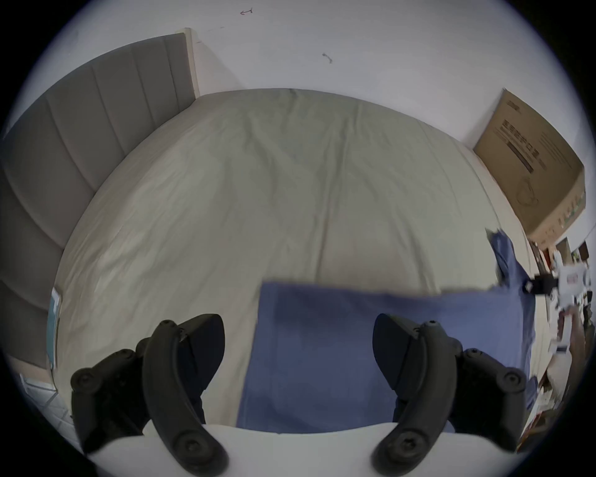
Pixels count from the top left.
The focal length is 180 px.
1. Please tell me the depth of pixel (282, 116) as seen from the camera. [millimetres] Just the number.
384
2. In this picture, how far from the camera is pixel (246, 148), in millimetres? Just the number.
294
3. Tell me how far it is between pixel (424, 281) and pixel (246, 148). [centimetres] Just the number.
35.8
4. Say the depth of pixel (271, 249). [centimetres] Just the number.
19.4
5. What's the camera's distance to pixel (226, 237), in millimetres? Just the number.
198
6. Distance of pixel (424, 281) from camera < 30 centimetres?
yes
